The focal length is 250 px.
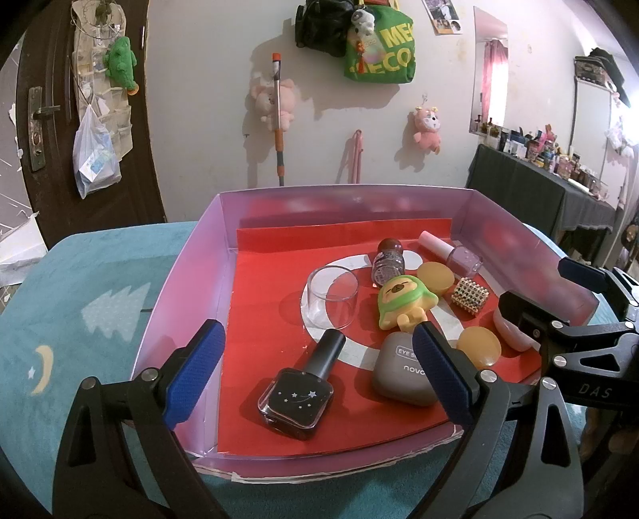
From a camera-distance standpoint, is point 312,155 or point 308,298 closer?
point 308,298

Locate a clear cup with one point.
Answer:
[334,298]

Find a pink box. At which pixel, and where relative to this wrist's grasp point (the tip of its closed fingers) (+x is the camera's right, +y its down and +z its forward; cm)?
[188,272], offset (-8.6, -2.3, 1.9)

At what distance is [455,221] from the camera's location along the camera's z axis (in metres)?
0.291

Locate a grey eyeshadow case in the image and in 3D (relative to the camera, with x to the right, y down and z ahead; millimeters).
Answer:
(403, 375), at (52, 72, 129)

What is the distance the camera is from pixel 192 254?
16.0 cm

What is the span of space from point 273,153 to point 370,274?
106.0 centimetres

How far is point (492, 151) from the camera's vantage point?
104.0 centimetres

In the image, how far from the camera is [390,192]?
0.845ft

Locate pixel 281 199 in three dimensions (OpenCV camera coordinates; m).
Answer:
(-0.037, -0.056, 0.246)

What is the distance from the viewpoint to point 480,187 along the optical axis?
1187 millimetres

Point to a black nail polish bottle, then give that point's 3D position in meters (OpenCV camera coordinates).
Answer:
[298, 395], at (-0.010, 0.075, 0.116)

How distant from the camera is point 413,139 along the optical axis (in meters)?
1.137

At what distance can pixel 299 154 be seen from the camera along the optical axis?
113.9 cm

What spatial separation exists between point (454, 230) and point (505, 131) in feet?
4.548

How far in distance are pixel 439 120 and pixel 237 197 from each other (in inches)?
48.07

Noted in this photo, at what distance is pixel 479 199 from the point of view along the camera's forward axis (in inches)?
10.21

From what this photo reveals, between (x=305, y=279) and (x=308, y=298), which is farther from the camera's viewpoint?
(x=305, y=279)

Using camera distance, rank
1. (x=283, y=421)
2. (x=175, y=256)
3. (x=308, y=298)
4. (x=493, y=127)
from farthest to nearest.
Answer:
(x=493, y=127), (x=175, y=256), (x=308, y=298), (x=283, y=421)

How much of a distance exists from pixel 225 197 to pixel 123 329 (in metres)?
0.167

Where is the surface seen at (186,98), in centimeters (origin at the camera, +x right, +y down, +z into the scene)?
(-63.1, -75.5, 88.8)
